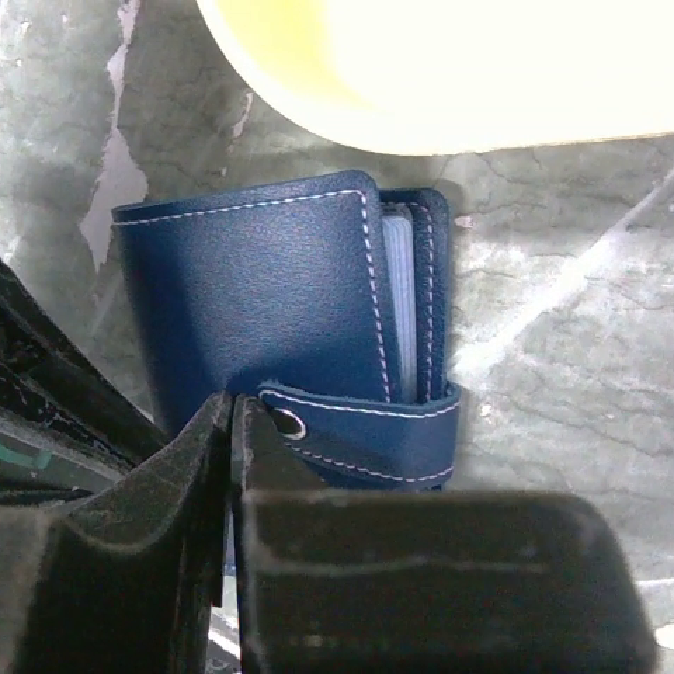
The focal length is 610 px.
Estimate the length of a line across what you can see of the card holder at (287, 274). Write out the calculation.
Physical size ≈ 7.5 cm
Edges: (142, 344), (446, 327)
Size in the image = √((446 − 142)² + (344 − 327)²) = 304 px
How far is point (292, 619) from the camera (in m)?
0.031
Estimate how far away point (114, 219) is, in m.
0.152
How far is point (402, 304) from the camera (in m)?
0.127
